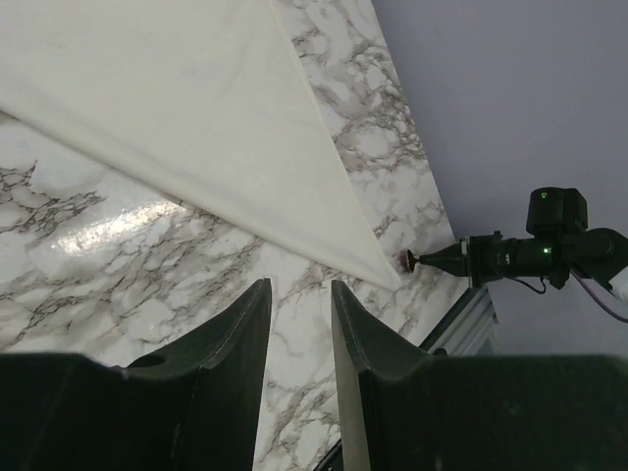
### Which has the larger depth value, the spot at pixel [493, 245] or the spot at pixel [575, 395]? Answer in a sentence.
The farther one is the spot at pixel [493, 245].

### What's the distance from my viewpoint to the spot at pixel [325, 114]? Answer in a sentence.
The spot at pixel [325, 114] sits about 55.7 cm away.

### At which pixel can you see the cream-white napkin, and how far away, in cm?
[186, 108], 41.1 cm

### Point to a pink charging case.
The camera can't see the pink charging case from here.

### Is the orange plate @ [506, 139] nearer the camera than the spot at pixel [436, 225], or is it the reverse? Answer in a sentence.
I can't see the orange plate here.

